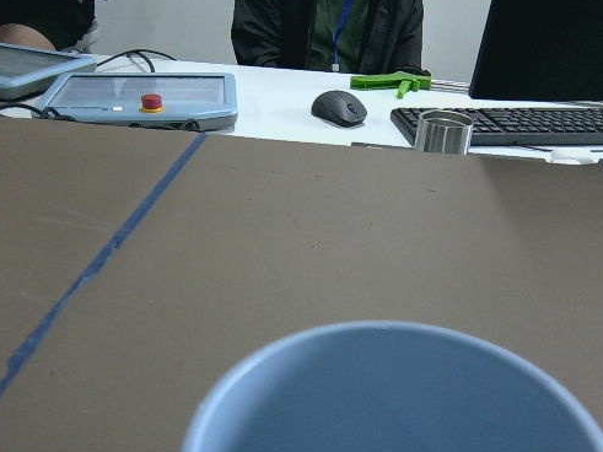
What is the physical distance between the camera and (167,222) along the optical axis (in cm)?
42.3

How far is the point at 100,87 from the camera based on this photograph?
950mm

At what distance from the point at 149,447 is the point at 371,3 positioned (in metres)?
1.240

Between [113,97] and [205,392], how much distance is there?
28.90 inches

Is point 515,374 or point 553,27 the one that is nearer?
point 515,374

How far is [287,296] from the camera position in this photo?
0.348 metres

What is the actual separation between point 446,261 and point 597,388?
13.2cm

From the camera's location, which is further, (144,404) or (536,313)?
(536,313)

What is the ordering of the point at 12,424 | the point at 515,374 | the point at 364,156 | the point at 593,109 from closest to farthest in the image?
the point at 515,374, the point at 12,424, the point at 364,156, the point at 593,109

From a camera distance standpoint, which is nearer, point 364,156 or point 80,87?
point 364,156

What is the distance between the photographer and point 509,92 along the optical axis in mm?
609

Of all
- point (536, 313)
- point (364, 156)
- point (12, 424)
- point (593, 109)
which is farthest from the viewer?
point (593, 109)

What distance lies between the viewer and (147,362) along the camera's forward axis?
293 mm

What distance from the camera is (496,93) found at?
60.8cm

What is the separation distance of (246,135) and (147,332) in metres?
0.593

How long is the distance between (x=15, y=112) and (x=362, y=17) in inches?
30.92

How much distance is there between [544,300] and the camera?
353 millimetres

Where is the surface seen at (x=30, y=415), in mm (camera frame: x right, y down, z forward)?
(-123, 86, 260)

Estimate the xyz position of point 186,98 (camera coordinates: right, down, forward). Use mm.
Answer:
(-182, -201, 917)

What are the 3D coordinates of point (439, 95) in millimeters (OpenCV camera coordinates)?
(266, -253, 1098)

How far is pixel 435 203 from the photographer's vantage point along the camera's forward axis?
0.468m

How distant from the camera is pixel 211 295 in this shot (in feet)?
1.136

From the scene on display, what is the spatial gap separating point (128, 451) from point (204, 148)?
35.1 cm
